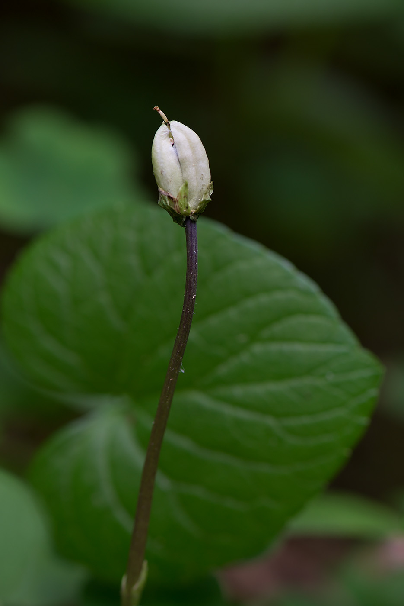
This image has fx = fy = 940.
Query: What width must the gripper clear to close on the seed capsule?
Result: approx. 0.6 centimetres
Query: Could you estimate how far the dark purple stem at pixel (x=161, y=418) is from the camera?
Result: approx. 10.3 centimetres
Query: Okay, and how long is the seed capsule?
Result: approx. 1.2 centimetres
